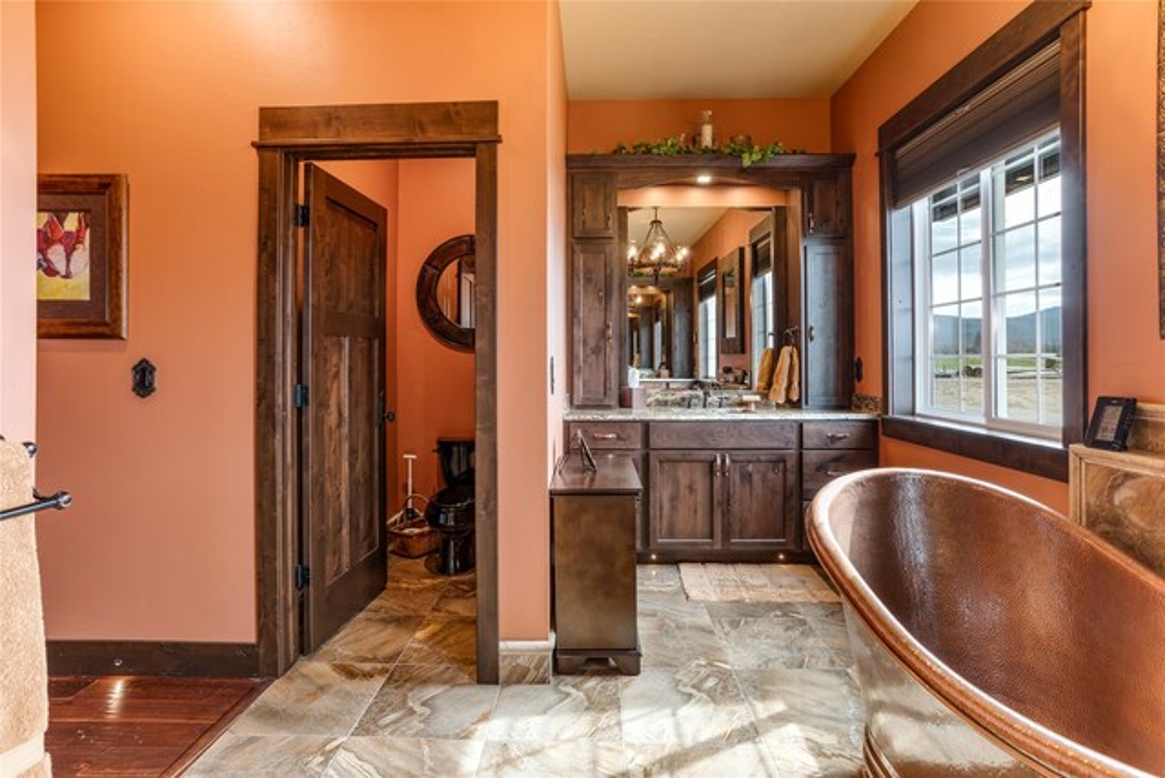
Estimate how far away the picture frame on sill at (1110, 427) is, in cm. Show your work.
Edge pixels: (1117, 396), (1104, 450)
Physical size ≈ 17.0 cm
Apparent size = √((1117 - 1104)² + (450 - 396)²) = 56 px
Focal length ≈ 580 px
Depth = focal length · physical size / apparent size = 580 · 17.0 / 56 = 176.1 cm
